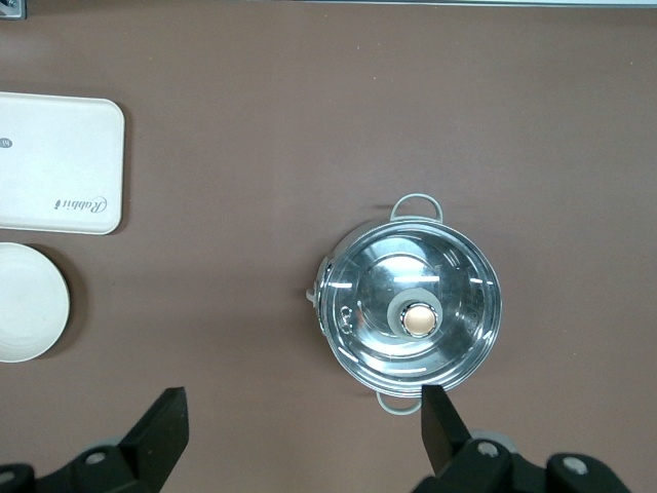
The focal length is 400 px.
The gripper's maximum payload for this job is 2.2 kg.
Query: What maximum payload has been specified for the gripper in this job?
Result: The specified maximum payload for the gripper is 2.2 kg.
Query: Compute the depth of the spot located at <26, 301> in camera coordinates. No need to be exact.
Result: 66 cm
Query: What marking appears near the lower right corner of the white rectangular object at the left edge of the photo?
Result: It bears upside-down lettering that reads "Rabbit", with a small emblem beside it.
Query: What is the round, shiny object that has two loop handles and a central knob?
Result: A lidded metal pot
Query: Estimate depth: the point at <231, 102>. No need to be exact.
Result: 64 cm
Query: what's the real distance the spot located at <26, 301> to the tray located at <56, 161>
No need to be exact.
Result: 24 cm
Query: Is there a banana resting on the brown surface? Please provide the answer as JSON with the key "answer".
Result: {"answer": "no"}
